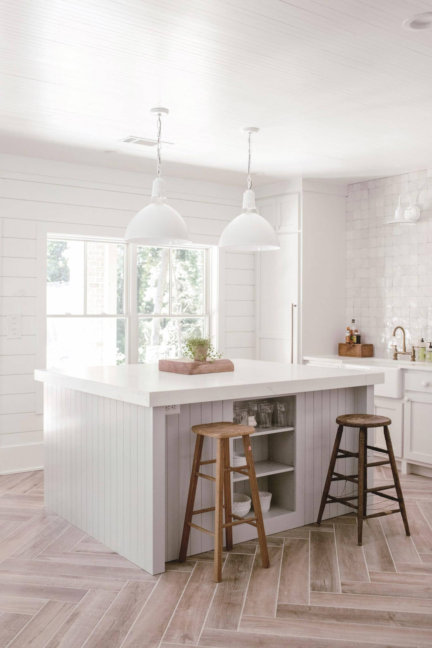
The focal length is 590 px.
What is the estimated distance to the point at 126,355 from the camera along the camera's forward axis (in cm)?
582

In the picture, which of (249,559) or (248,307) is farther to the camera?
(248,307)

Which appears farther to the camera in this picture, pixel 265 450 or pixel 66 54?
pixel 265 450

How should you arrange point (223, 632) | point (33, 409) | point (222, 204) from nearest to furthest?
point (223, 632)
point (33, 409)
point (222, 204)

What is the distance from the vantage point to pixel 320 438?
12.3 feet

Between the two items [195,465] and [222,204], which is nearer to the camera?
[195,465]

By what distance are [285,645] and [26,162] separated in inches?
169

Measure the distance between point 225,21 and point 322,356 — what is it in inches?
149

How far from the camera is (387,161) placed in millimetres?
5270

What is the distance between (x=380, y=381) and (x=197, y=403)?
135cm

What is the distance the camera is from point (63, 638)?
2.37m

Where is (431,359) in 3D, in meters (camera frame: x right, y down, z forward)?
(1.93, 0.32, 5.33)

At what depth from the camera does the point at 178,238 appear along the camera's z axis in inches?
141

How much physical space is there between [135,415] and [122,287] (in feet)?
9.48

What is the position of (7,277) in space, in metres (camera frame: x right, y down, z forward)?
(-1.77, -0.39, 5.05)

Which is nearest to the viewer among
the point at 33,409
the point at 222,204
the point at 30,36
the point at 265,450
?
the point at 30,36

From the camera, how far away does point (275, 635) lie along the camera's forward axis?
2.39m

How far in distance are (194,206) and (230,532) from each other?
12.2 feet

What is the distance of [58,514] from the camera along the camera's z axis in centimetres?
392

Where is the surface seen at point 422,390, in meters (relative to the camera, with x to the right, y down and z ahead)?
(1.68, 0.55, 4.86)

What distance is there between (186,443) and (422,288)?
3.27 metres

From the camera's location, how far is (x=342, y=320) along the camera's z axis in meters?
6.30

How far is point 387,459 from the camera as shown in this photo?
527 centimetres
